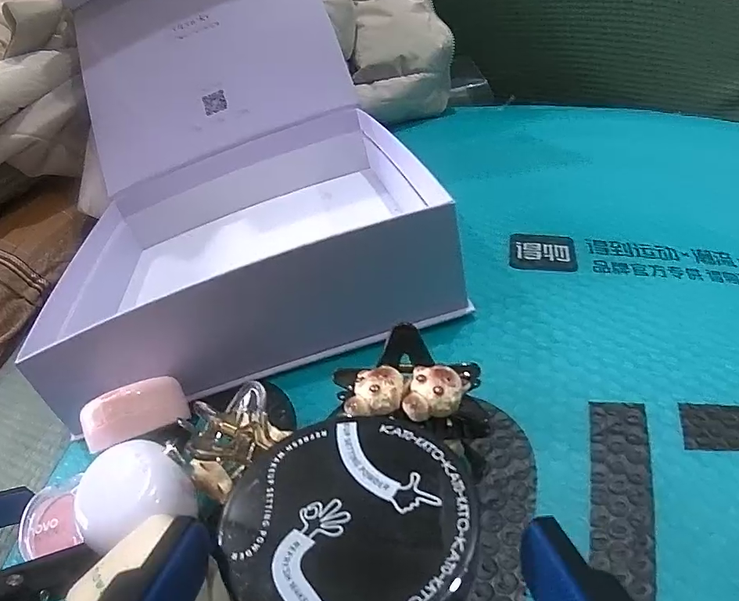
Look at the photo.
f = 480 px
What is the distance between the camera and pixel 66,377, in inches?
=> 7.8in
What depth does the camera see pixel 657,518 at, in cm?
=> 13.3cm
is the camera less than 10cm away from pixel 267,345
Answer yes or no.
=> no
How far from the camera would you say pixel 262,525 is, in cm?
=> 10.7cm
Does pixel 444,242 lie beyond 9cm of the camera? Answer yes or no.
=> yes
